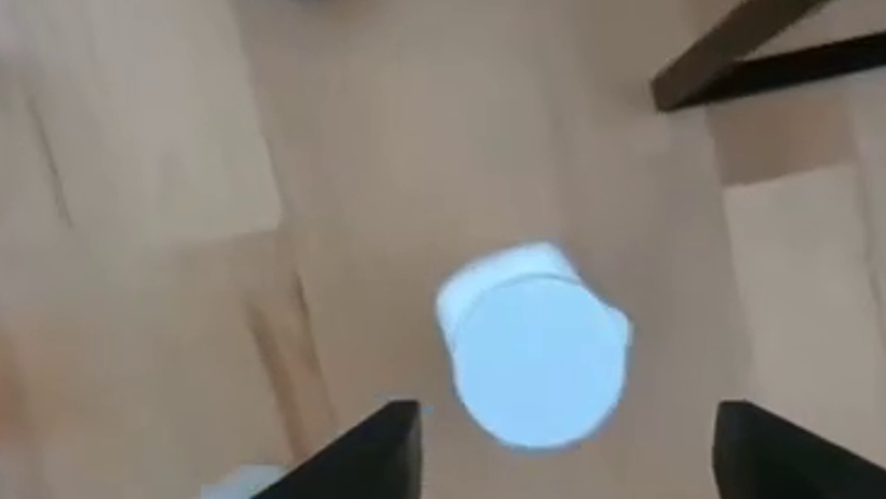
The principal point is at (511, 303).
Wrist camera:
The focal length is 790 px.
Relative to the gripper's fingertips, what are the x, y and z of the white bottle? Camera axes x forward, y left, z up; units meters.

[0.067, 0.005, 0.006]

